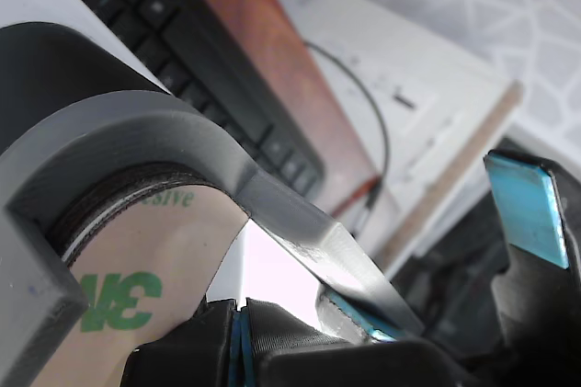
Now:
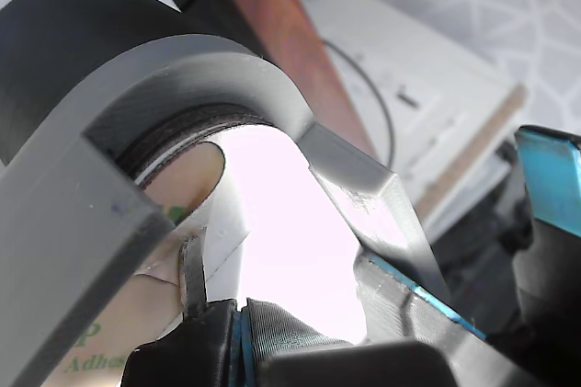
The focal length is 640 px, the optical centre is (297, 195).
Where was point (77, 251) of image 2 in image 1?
[2, 329]
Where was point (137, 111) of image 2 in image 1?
[59, 180]
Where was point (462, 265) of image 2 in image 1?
[468, 263]
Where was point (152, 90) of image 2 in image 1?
[72, 158]
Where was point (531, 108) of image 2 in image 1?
[529, 103]
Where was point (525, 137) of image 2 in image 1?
[494, 162]
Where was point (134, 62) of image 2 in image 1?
[54, 129]
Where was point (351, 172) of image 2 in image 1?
[293, 222]
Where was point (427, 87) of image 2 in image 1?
[423, 88]
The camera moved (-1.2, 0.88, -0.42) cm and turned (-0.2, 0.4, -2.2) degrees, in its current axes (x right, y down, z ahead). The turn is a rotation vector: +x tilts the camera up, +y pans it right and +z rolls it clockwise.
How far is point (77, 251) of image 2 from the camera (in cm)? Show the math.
Match in image 1: (2, 329)
Lens distortion: too large to triangulate
Depth ≈ 7.8 cm
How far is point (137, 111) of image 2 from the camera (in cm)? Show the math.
Match in image 1: (59, 180)
Lens distortion: too large to triangulate
Depth ≈ 9.4 cm
